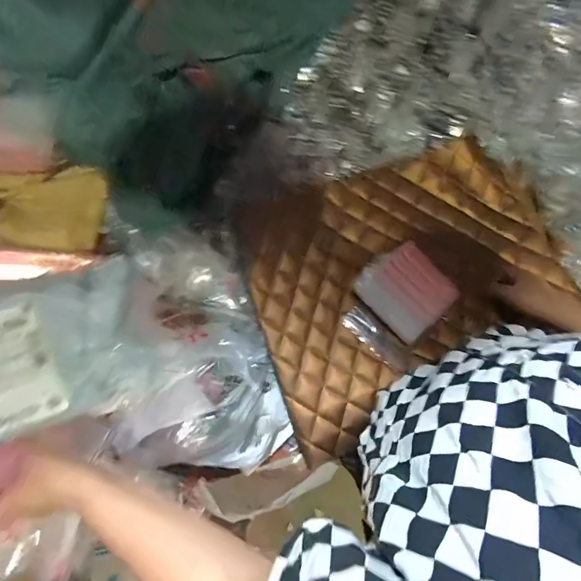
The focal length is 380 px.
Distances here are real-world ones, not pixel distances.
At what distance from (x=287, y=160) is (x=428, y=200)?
0.263 metres

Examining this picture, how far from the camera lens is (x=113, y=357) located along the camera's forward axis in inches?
18.56

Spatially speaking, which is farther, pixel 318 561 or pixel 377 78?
pixel 377 78

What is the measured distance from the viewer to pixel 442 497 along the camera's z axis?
235 millimetres

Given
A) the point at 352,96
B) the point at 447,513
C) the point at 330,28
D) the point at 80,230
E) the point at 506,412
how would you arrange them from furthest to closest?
the point at 352,96
the point at 330,28
the point at 80,230
the point at 506,412
the point at 447,513

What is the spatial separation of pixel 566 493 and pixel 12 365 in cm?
49.4

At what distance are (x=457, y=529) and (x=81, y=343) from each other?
1.377 ft

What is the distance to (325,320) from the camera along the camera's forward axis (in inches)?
25.04

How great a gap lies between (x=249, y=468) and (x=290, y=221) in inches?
15.54

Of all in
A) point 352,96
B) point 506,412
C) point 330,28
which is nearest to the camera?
point 506,412

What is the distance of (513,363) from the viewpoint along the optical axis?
32.8cm

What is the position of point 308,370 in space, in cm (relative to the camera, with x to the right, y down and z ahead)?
(2.8, 12.4, 59.4)

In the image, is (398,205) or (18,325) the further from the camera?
(398,205)

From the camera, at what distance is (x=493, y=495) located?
20.9cm

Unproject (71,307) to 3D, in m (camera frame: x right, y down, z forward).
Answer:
(-0.251, 0.020, 0.440)

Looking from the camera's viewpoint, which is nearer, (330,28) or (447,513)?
(447,513)

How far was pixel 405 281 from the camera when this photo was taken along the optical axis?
62.7cm

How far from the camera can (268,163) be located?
0.634 m

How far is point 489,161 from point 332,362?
462 millimetres

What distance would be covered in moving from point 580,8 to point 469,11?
166mm

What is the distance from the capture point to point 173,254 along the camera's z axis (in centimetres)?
59.0

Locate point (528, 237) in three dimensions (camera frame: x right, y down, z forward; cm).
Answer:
(42.5, -9.5, 68.4)

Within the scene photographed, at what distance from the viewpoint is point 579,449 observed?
0.220m
